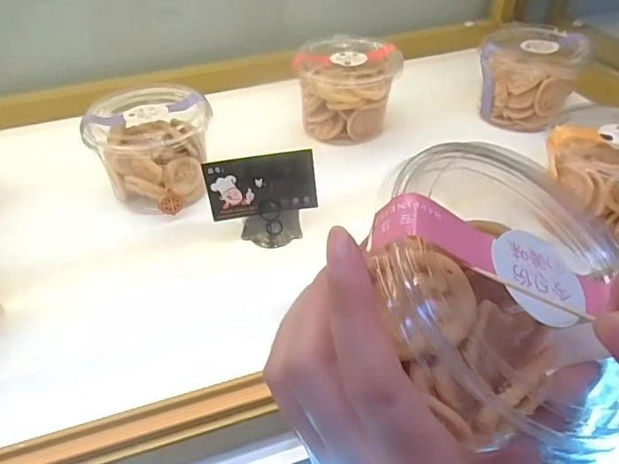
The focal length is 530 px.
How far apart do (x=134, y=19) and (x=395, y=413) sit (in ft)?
3.17

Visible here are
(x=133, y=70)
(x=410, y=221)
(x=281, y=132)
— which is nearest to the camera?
(x=410, y=221)

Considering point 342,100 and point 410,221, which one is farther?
point 342,100

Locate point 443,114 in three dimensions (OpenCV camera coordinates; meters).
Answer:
(0.162, -0.143, 0.653)

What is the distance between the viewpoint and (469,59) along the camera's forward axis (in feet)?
2.05

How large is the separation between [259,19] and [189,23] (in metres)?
0.14

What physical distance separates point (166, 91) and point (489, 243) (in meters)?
0.39

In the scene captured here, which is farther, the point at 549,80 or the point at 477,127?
the point at 477,127

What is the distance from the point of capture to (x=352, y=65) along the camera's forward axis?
1.886ft

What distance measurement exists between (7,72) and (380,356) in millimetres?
940

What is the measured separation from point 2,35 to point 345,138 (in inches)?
25.38

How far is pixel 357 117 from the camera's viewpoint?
581 millimetres

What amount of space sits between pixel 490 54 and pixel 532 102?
7.2cm

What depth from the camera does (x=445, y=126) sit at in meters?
0.66

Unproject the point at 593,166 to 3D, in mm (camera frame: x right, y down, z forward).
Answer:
(226, -52, 435)

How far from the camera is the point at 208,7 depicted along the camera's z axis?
0.99m

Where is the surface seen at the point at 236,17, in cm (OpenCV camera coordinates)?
(-14.1, -41.6, 101.5)

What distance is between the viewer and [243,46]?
40.85 inches

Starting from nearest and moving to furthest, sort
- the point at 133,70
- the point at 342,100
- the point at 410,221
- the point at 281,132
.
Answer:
1. the point at 410,221
2. the point at 342,100
3. the point at 281,132
4. the point at 133,70

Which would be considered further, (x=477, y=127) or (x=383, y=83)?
(x=477, y=127)

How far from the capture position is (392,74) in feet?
1.93

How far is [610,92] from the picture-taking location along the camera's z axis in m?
0.64

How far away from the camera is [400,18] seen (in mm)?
946
